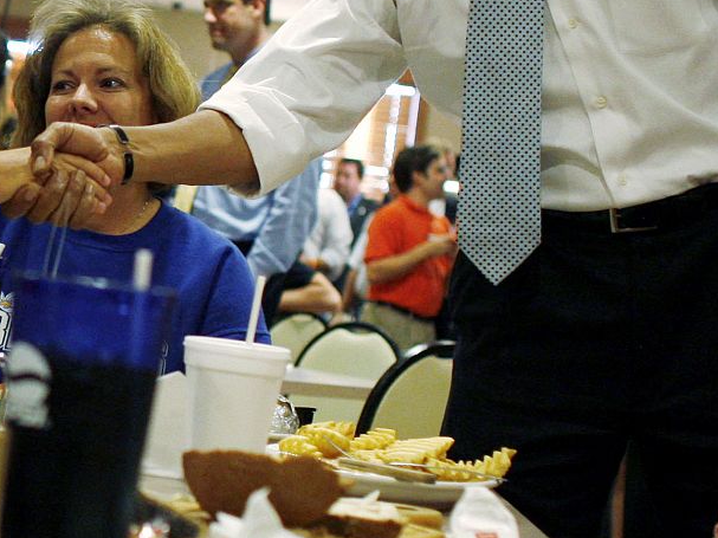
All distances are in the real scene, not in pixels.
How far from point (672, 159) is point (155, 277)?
761mm

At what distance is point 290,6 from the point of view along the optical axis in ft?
40.3

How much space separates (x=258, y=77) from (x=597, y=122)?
43 cm

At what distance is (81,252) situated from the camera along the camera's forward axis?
2.21 meters

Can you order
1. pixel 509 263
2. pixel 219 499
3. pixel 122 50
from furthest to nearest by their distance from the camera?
pixel 122 50 > pixel 509 263 > pixel 219 499

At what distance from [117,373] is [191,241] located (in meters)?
1.51

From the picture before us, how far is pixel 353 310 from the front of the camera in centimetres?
823

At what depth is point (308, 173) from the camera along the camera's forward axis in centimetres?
451

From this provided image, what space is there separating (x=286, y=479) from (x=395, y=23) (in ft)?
3.83

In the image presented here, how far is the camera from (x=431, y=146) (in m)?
7.27

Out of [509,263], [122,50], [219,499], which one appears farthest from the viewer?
[122,50]

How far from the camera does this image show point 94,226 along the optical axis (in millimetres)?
2257

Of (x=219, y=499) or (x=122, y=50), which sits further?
(x=122, y=50)

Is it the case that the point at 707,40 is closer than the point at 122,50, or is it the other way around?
the point at 707,40

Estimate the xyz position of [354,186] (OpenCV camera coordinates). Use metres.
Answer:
(-0.04, -0.62, 11.44)

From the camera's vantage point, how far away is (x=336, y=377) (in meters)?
3.18

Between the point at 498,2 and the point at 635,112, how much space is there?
0.69ft

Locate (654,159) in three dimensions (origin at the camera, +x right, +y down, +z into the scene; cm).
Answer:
(34, -13, 181)

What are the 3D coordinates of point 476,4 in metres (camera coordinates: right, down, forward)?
(0.14, -0.32, 1.87)

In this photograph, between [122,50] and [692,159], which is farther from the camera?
[122,50]

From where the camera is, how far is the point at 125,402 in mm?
744

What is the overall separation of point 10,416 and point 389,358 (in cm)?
318

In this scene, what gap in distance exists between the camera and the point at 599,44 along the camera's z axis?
1865 millimetres
